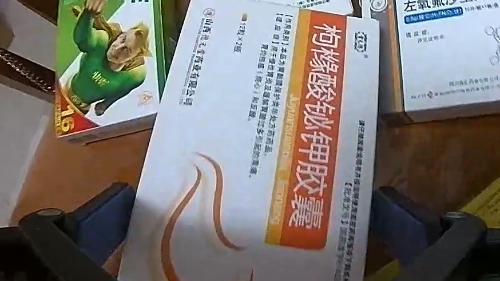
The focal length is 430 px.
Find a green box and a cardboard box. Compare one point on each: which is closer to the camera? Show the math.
Green box: at (118, 12), depth ≈ 23.0 cm
Cardboard box: at (252, 206), depth ≈ 12.5 cm
Comparison: 12.5 < 23.0
Closer: cardboard box
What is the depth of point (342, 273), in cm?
11.7
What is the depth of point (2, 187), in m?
1.20
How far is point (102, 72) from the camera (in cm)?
22.1
